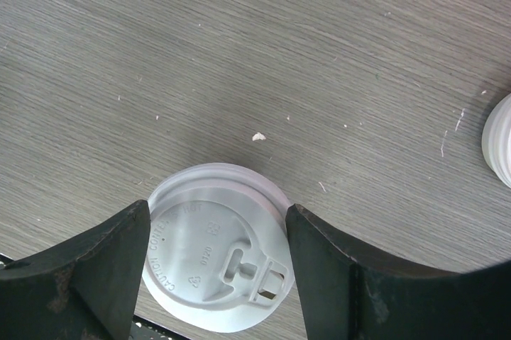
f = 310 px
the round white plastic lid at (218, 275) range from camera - 15 cm
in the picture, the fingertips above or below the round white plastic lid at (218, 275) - above
